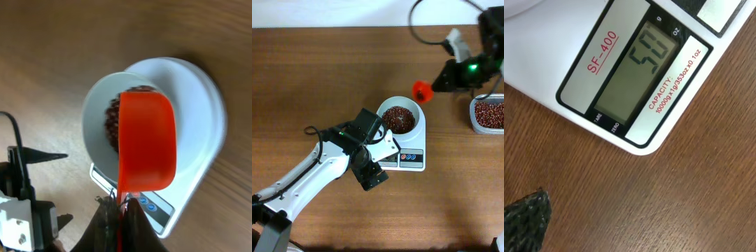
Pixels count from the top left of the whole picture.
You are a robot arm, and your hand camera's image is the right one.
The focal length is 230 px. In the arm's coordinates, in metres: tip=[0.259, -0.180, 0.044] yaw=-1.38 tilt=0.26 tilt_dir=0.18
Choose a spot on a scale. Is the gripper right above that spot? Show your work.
Scale: pixel (541, 57)
Spot straight below the gripper: (659, 161)
Offset right in the picture ≈ -0.058 m
Offset up in the picture ≈ 0.063 m
Picture right, in the arm's axes = (cos(yaw), sin(yaw)) = (cos(-1.38), sin(-1.38)) = (0.190, -0.982)
Picture up, in the arm's axes = (-sin(yaw), cos(yaw)) = (0.982, 0.190)
Move = offset right * picture right + offset up * picture up = -0.058 * (0.190, -0.982) + 0.063 * (0.982, 0.190) = (0.051, 0.069) m
Target = tip + move = (0.259, -0.180) + (0.051, 0.069) = (0.310, -0.111) m
Distance to move = sqrt(0.051^2 + 0.069^2) = 0.086 m
Lined up (within 0.02 m)? 0.086 >= 0.02, so no
